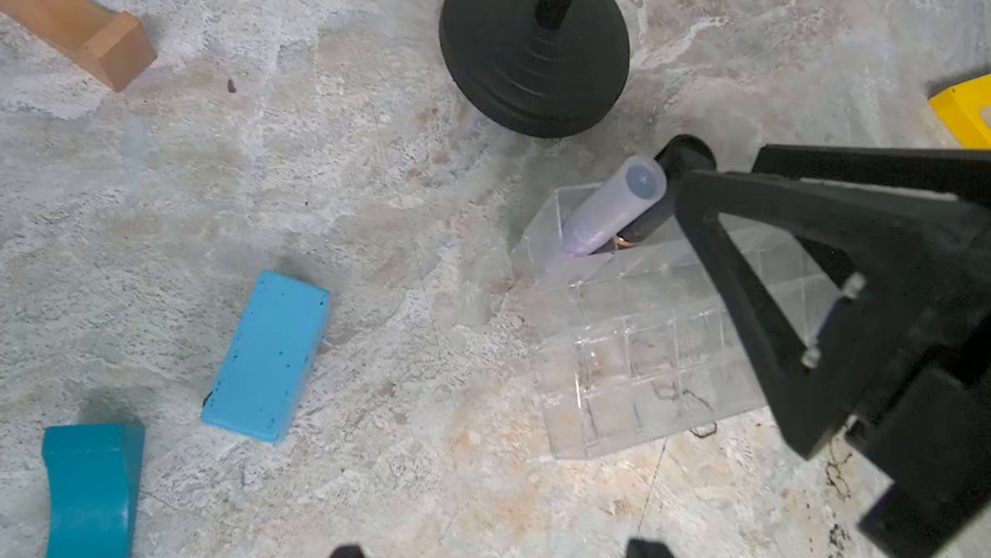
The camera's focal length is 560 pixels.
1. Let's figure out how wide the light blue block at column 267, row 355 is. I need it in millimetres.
31
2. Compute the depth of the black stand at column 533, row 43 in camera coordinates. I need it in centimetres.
30.0
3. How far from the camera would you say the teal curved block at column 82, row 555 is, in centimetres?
19.7
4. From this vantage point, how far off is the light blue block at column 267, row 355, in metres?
0.212
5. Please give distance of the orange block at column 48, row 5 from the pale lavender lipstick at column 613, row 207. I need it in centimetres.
25.9
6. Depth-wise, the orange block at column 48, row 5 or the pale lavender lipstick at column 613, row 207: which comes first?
pale lavender lipstick
